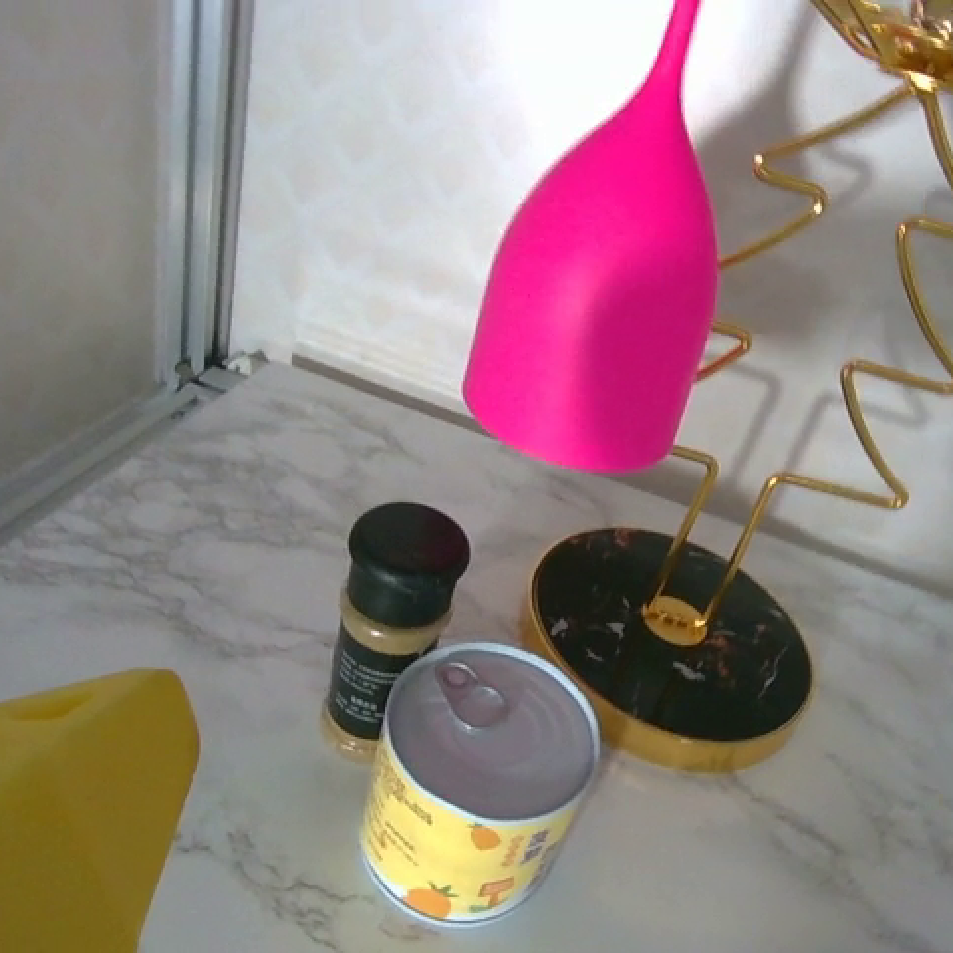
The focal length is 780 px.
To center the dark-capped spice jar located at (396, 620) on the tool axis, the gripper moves 6.4 centimetres left and 10.0 centimetres down.
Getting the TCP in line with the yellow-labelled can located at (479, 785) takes 3.3 centimetres left and 13.4 centimetres down.
